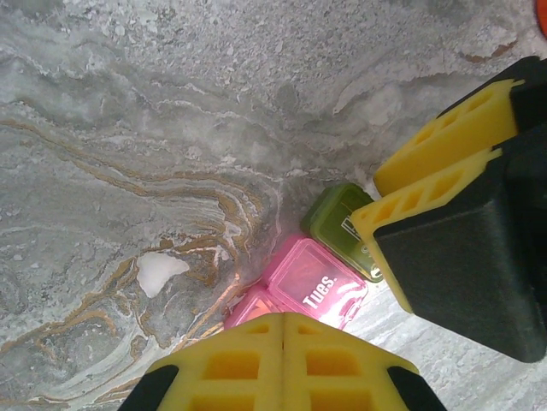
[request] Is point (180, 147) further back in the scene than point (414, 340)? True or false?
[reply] False
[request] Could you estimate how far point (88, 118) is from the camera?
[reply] By my estimate, point (88, 118) is 0.137 metres from the camera.
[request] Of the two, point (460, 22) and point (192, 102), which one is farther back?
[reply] Of point (460, 22) and point (192, 102), the one sitting further away is point (460, 22).
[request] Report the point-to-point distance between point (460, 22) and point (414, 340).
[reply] Point (460, 22) and point (414, 340) are 0.172 metres apart.
